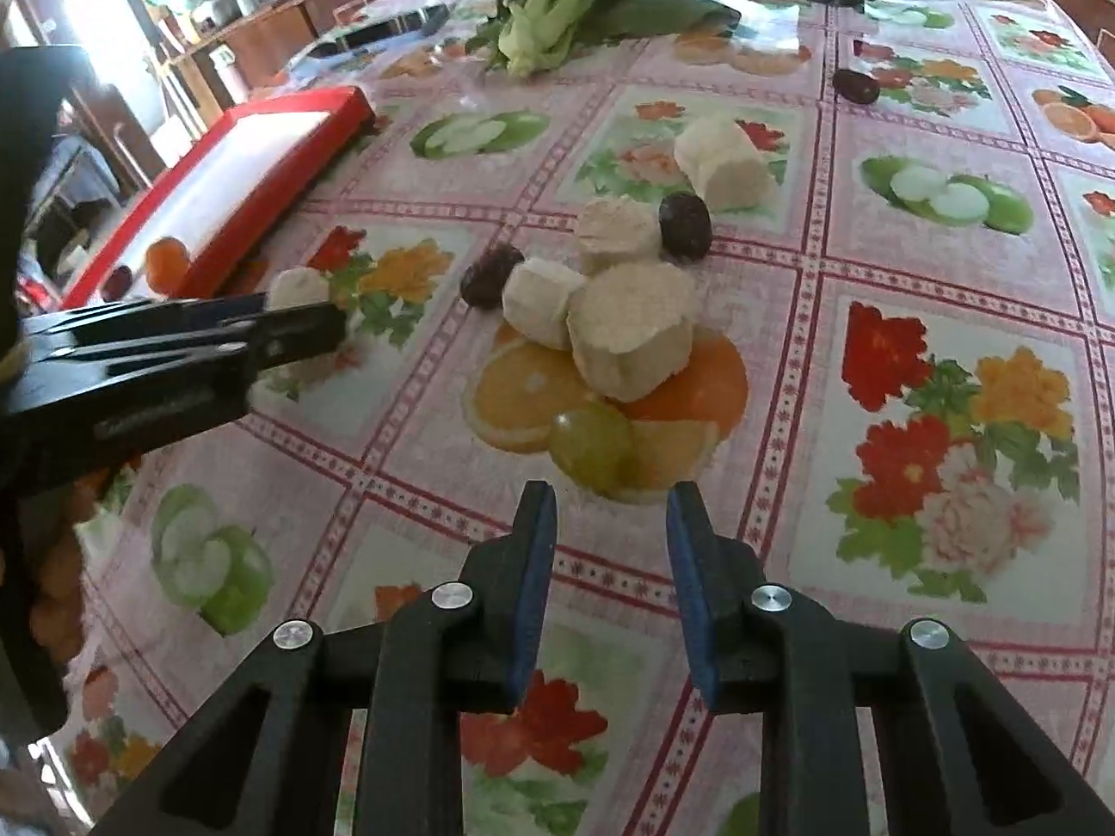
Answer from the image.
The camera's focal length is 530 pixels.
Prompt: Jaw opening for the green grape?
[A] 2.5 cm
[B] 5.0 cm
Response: [A] 2.5 cm

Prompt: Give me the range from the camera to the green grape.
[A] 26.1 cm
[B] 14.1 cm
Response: [B] 14.1 cm

